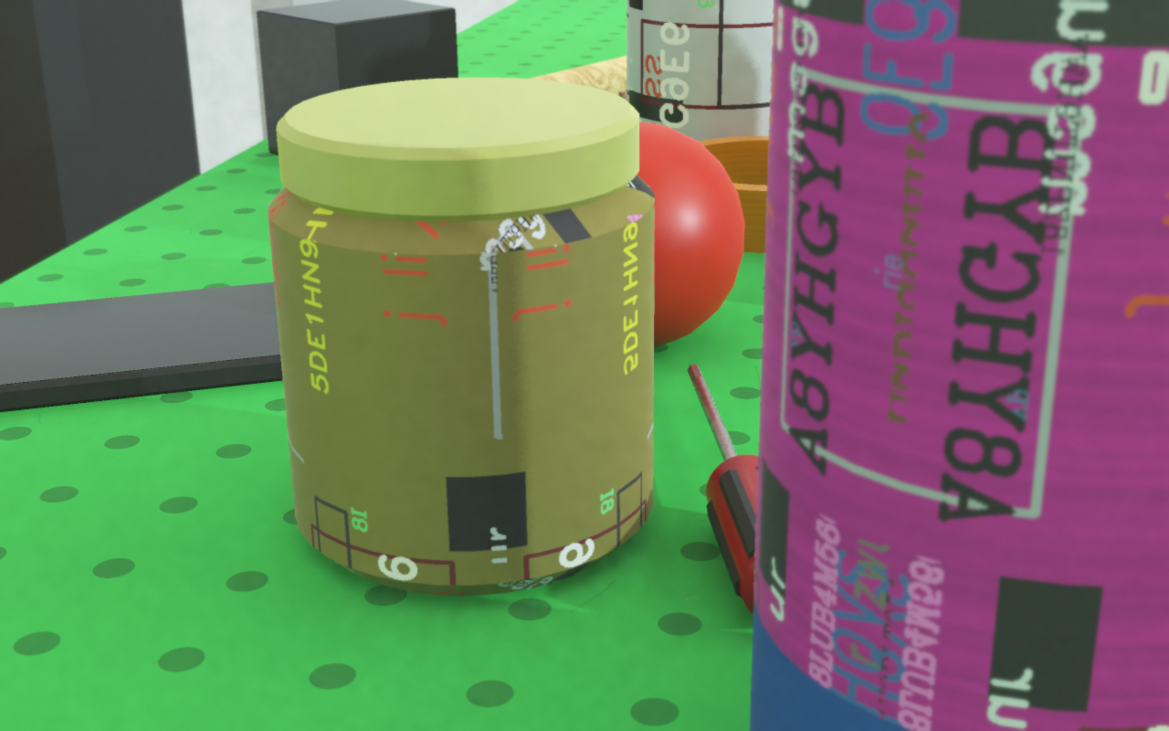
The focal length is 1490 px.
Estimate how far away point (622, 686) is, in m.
0.29
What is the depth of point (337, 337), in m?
0.31
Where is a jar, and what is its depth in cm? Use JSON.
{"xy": [466, 329], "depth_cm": 29.8}
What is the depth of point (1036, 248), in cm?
18.0
